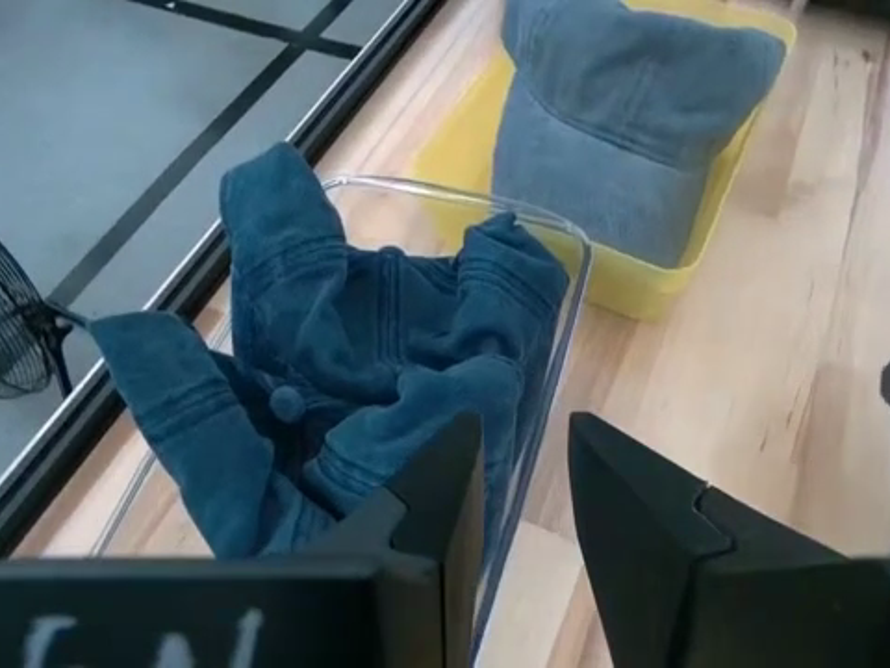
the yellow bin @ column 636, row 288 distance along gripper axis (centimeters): 26.0
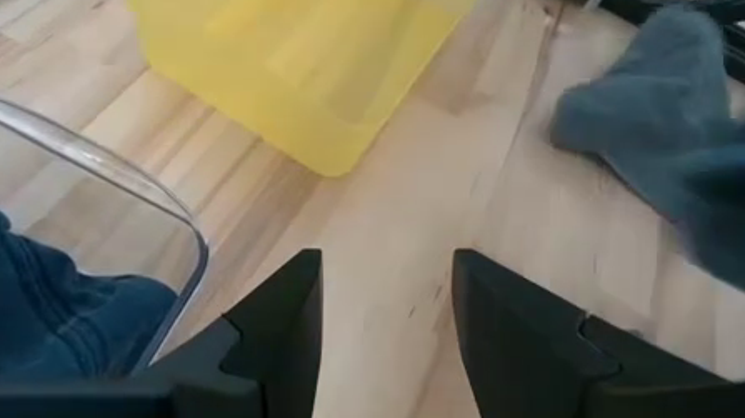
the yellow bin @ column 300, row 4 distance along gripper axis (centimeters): 39.0
